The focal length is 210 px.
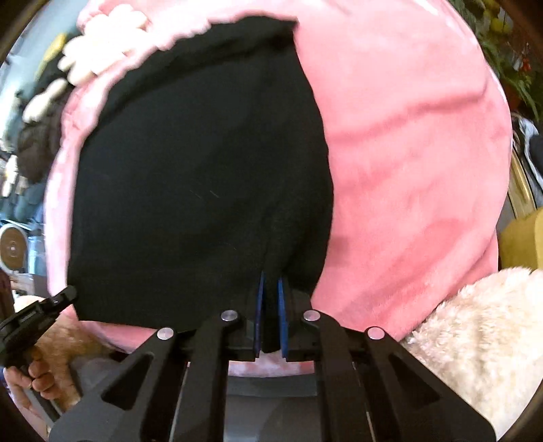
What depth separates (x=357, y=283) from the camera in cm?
14.3

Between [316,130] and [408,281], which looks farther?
[316,130]

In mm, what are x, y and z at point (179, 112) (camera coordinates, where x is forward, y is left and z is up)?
(194, 101, 121)

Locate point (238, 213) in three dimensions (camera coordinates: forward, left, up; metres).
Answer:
(0.155, 0.024, 0.006)

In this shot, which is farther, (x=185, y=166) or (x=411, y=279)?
(x=185, y=166)

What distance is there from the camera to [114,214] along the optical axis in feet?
0.585

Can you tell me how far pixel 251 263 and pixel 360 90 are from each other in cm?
20.7

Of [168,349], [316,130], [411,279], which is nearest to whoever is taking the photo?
[168,349]

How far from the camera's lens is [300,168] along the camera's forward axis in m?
0.155

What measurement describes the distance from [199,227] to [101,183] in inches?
6.61

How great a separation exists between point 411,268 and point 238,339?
0.478 feet

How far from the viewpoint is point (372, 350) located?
5.4 centimetres

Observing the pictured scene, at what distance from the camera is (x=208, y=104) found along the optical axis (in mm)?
188

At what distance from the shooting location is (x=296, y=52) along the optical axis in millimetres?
197

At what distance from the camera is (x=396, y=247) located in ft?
0.470

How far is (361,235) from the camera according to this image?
5.84 inches

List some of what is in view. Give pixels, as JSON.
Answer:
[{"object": "yellow seat", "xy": [523, 241]}, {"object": "daisy cushion", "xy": [102, 51]}]

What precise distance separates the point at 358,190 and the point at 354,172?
0.052ft
